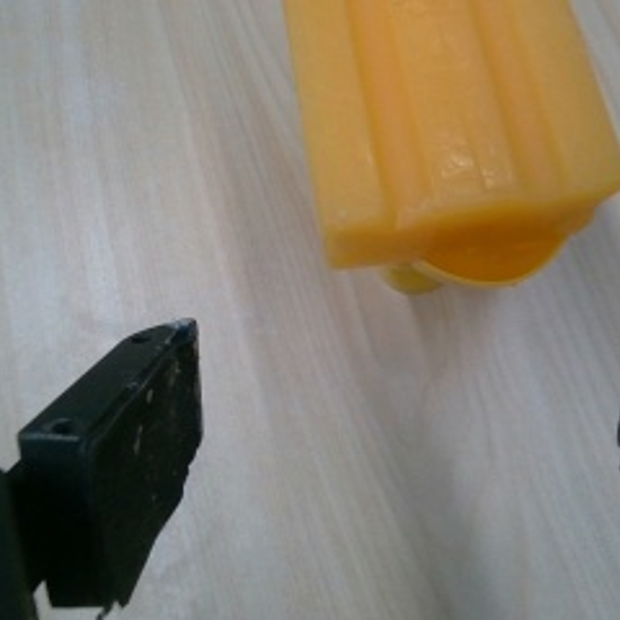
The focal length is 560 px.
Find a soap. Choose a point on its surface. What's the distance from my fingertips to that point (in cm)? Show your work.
Where the fingertips would meet: pixel (400, 342), depth ≈ 11.2 cm
Soap: pixel (463, 156), depth ≈ 12.7 cm
Ahead = object depth - fingertip depth = 12.7 - 11.2 = 1.5 cm
Right of the fingertips ≈ 1.6 cm
Down from the fingertips ≈ -4.1 cm
Distance = √(ahead² + right² + down²) = √(1.5² + 1.6² + (-4.1)²) = 4.6 cm
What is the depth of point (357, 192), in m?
0.13
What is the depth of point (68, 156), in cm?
22.7
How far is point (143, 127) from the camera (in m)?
0.23
